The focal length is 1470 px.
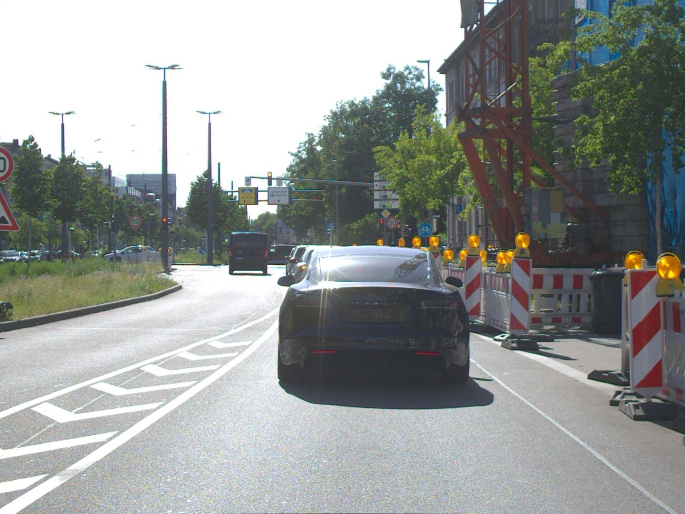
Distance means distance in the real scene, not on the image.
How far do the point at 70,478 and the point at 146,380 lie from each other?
6.38 meters

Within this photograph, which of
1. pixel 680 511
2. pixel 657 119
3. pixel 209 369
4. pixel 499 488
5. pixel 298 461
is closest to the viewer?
pixel 680 511

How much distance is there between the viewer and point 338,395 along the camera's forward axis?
14301mm

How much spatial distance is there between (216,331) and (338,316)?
992 cm

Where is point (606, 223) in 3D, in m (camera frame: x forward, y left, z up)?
(32.25, -5.79, 0.74)

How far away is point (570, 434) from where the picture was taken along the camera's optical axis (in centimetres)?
1172

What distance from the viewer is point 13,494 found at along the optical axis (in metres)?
8.76

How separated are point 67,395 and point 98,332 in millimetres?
9601

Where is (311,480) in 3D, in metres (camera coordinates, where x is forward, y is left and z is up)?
(9.41, 0.20, -1.42)

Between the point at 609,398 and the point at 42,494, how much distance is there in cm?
710

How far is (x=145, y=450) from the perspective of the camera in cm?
1064

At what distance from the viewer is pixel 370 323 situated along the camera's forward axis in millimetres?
14207

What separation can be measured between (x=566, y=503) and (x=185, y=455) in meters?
2.99

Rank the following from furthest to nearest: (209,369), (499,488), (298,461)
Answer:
(209,369)
(298,461)
(499,488)

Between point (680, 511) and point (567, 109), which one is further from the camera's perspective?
point (567, 109)

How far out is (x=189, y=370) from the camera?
56.0 ft

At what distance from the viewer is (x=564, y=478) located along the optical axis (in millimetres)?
9558

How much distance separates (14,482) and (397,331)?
5.53 metres

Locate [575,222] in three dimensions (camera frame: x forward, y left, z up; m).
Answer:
(30.58, -4.85, 0.71)

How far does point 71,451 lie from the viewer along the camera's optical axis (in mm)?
10509

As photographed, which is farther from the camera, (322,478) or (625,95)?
(625,95)

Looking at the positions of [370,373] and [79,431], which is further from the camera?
[370,373]

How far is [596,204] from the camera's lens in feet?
105
